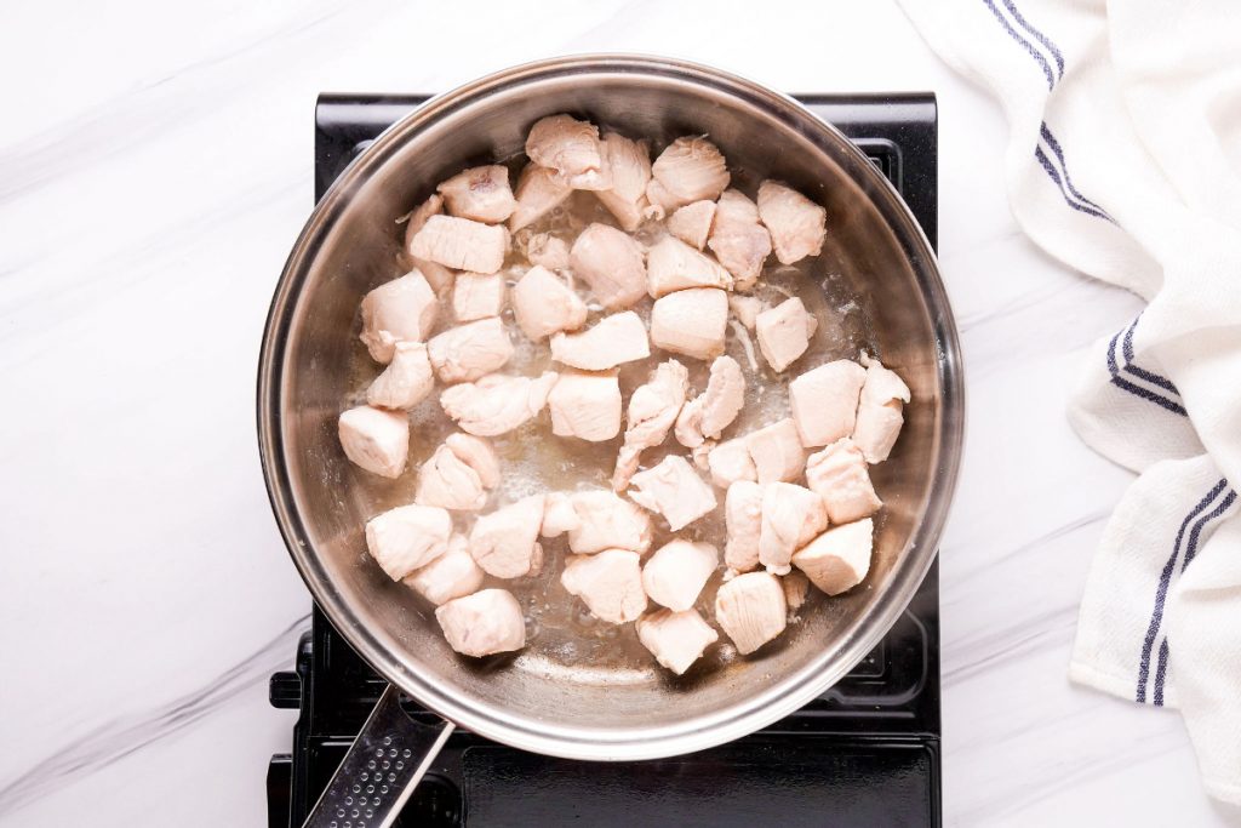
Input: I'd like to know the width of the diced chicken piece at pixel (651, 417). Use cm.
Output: 1.8 cm.
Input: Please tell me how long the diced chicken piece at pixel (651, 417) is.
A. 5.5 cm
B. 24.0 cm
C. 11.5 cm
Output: A
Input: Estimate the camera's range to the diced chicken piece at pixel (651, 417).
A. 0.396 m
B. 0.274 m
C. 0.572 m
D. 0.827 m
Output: C
